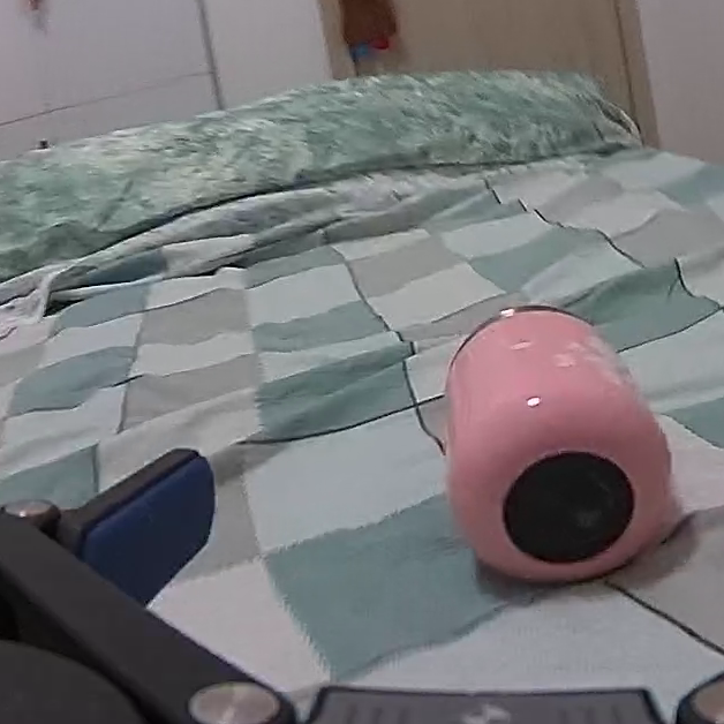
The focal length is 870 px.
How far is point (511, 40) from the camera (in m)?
2.382
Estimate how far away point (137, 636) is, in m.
0.069
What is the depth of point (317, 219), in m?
0.950
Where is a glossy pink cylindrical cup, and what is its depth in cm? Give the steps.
Location: (553, 467)
Edges: (452, 508), (639, 392)
Apparent size = √((639 - 452)² + (508 - 392)²) = 220 px
Physical size ≈ 7.8 cm
Depth = focal length × physical size / apparent size = 870 × 7.8 / 220 = 30.8 cm
